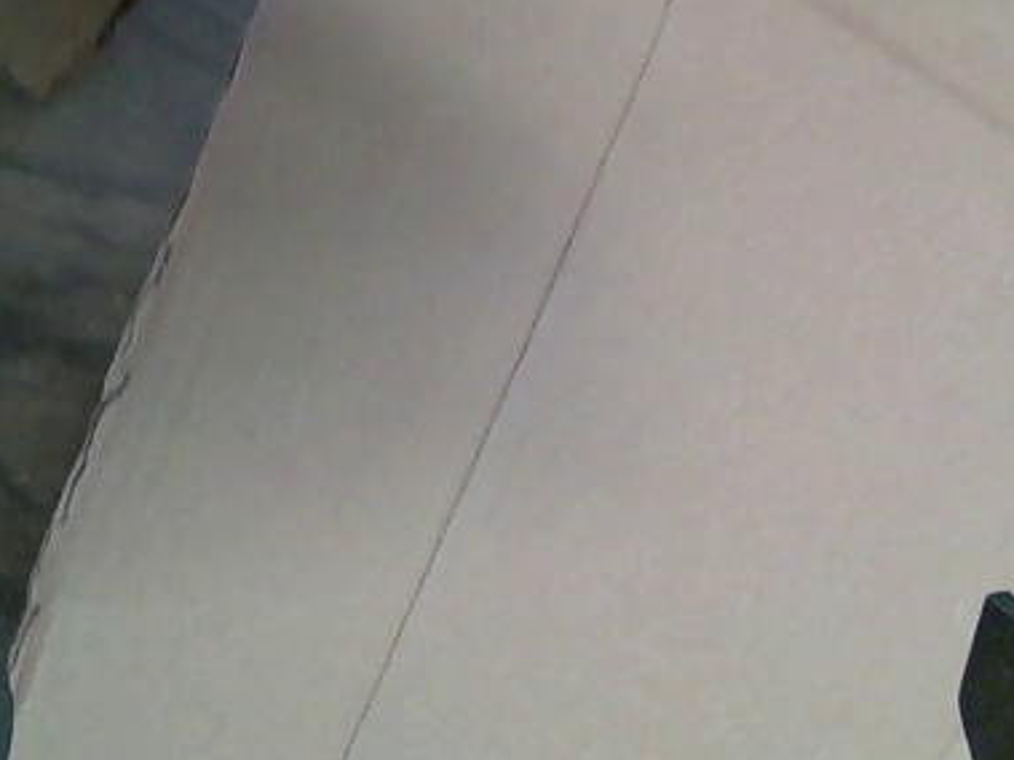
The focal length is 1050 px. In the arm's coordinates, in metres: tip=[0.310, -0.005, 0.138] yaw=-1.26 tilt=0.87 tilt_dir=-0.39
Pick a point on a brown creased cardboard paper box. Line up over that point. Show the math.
Brown creased cardboard paper box: pixel (662, 306)
Where the gripper would land: (179, 598)
Offset right in the picture ≈ 0.071 m
Offset up in the picture ≈ 0.045 m
Picture right, in the arm's axes = (cos(yaw), sin(yaw)) = (cos(-1.26), sin(-1.26)) = (0.306, -0.952)
Picture up, in the arm's axes = (-sin(yaw), cos(yaw)) = (0.952, 0.306)
Move = offset right · picture right + offset up · picture up = 0.071 · (0.306, -0.952) + 0.045 · (0.952, 0.306) = (0.065, -0.054) m
Goal = tip + move = (0.310, -0.005) + (0.065, -0.054) = (0.375, -0.059) m
Distance to move = √(0.065² + (-0.054)²) = 0.085 m
Lined up already (within 0.02 m)? 0.085 ≥ 0.02, so no
